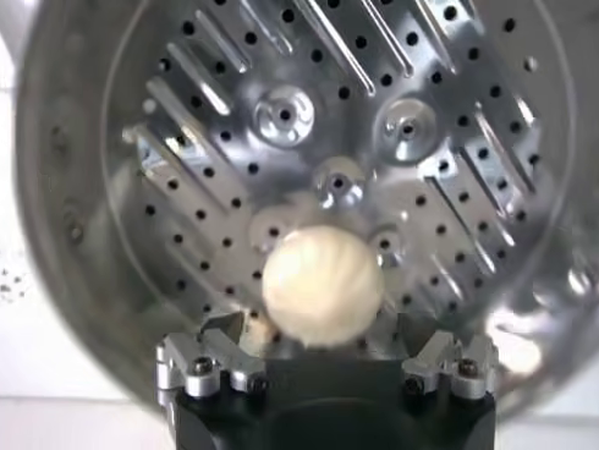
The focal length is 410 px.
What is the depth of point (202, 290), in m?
0.27
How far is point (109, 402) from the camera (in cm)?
50.4
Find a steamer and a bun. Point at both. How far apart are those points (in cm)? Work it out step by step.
Steamer: at (592, 246), depth ≈ 22.0 cm
Bun: at (320, 284), depth ≈ 22.9 cm
Difference in the image plane ≈ 15.0 cm
Depth difference = 22.9 − 22.0 = 0.9 cm
Total distance = √(difference in the image plane² + depth difference²) = √(15.0² + 0.9²) = 15.0 cm
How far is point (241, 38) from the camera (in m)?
0.21
